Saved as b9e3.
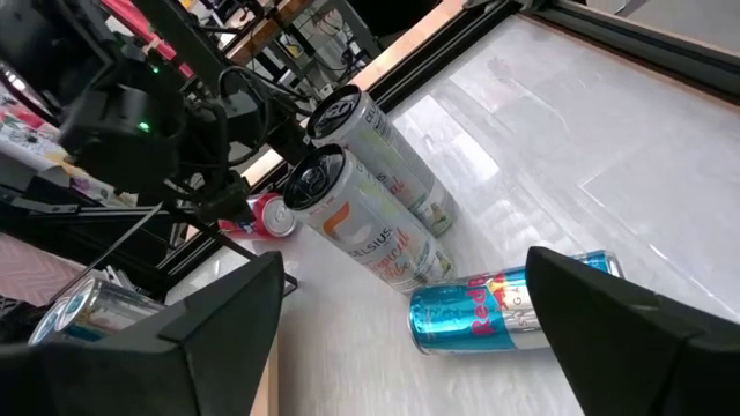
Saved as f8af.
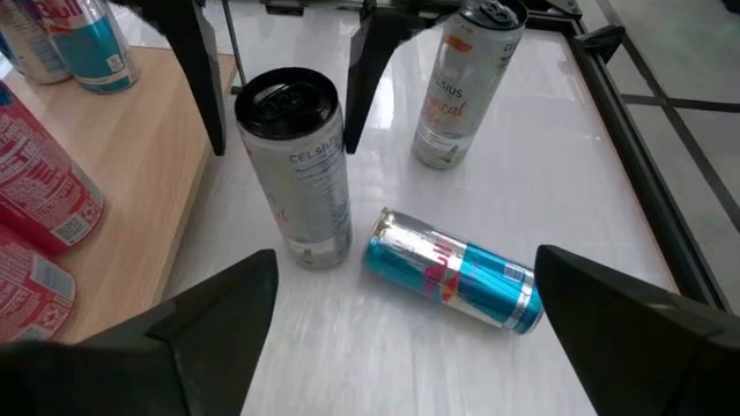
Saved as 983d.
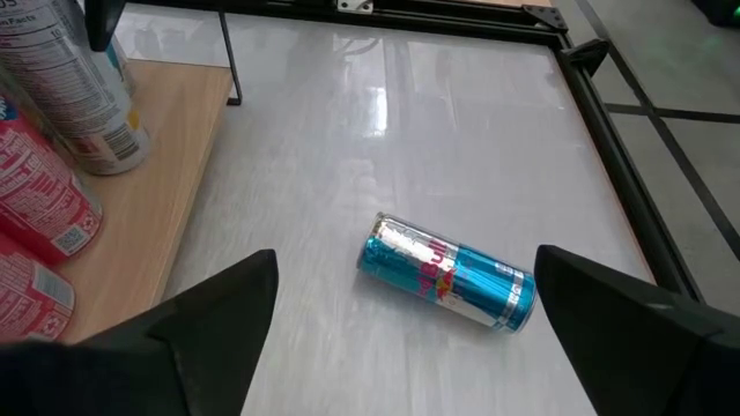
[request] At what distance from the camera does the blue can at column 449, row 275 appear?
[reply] Approximately 28.8 cm
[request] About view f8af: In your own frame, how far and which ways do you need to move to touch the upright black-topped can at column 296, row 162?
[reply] 4.9 cm to the left, 0.9 cm up, 9.4 cm forward
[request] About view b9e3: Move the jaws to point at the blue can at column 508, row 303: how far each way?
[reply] 7.5 cm to the right, 8.0 cm down
